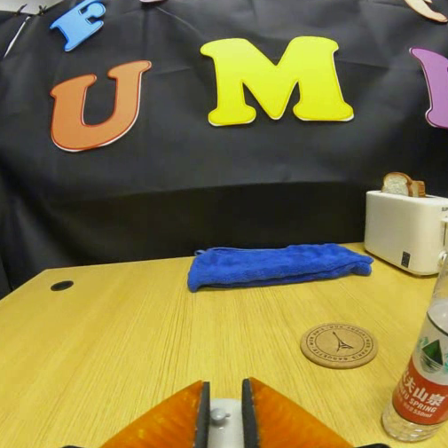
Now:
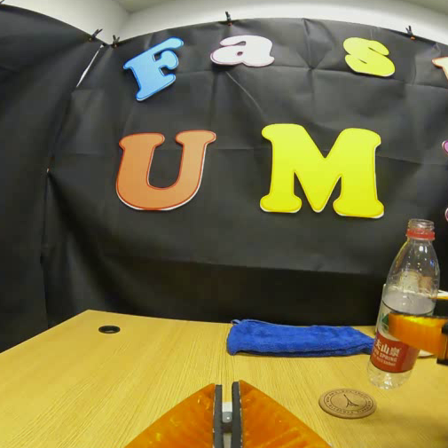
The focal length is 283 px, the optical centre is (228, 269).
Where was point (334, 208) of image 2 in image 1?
[294, 114]
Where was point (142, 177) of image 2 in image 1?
[76, 119]
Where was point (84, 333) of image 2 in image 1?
[37, 295]
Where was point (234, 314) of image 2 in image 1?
[197, 243]
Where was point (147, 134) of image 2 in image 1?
[78, 78]
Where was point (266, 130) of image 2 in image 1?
[205, 47]
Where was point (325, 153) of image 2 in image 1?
[275, 61]
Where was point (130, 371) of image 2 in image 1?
[76, 327]
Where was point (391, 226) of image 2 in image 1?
[364, 130]
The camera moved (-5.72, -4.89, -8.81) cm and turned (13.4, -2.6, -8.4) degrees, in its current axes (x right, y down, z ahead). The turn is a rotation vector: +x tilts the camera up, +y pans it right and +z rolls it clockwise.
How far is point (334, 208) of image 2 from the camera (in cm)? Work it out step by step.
Match in image 1: (294, 114)
Lens distortion: too large to triangulate
Estimated depth: about 69.0 cm
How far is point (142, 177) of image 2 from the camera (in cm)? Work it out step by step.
Match in image 1: (76, 119)
Lens distortion: too large to triangulate
Estimated depth: about 77.5 cm
